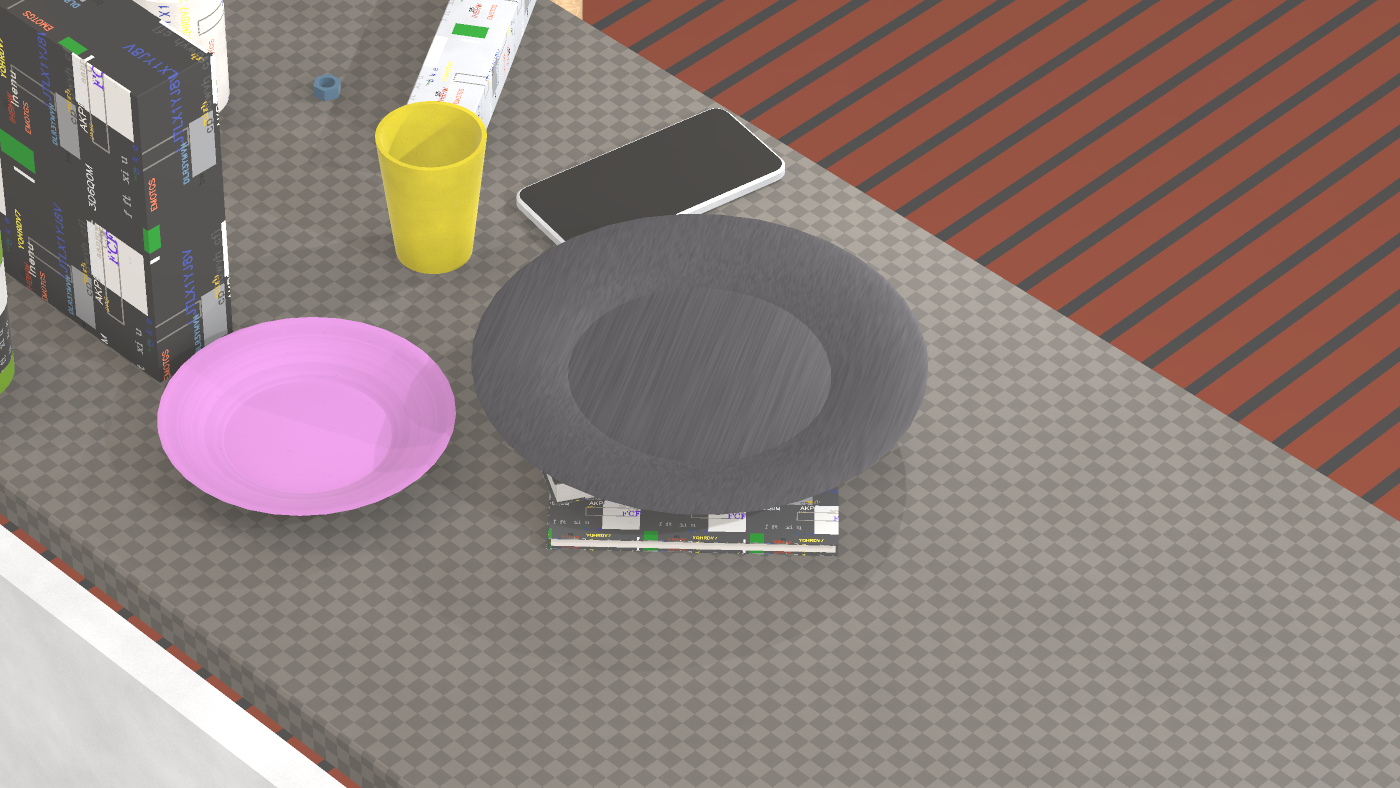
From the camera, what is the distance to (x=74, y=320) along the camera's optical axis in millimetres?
2852

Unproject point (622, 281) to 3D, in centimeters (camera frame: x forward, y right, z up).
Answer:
(283.7, -4.7, 6.8)

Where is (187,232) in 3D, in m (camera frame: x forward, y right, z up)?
(2.762, -0.299, 0.094)

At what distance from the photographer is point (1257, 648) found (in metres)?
2.66

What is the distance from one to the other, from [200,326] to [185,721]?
0.87 m

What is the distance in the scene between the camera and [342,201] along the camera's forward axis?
2.94 meters

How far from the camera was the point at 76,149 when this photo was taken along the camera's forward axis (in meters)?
2.75

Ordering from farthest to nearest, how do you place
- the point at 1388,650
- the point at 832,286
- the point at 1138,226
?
the point at 1138,226, the point at 832,286, the point at 1388,650

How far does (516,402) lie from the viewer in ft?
9.01

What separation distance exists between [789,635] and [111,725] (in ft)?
2.34

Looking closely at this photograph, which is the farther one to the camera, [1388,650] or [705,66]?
[705,66]

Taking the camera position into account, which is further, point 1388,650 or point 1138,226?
point 1138,226

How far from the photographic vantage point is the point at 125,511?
272.9 cm

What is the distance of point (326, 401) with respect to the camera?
279.7 centimetres

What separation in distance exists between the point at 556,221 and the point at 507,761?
17.91 inches

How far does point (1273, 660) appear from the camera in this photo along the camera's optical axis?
104.45 inches

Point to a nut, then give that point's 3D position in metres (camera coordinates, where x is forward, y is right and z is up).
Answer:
(327, 87), at (3.029, -0.239, 0.196)

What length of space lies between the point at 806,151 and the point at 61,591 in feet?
6.81
